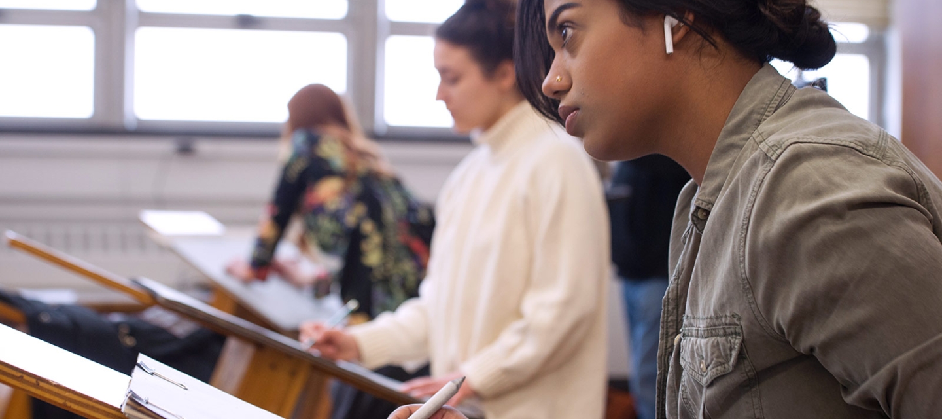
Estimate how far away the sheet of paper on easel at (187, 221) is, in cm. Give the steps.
Opposite edges: (142, 222), (223, 224)
True size ≈ 27.7 cm
Size in the image = √((223 − 142)² + (224 − 222)²) = 81 px
Focal length ≈ 800 px
Distance from the camera = focal length × true size ÷ size in the image = 800 × 27.7 ÷ 81 = 273.6 cm
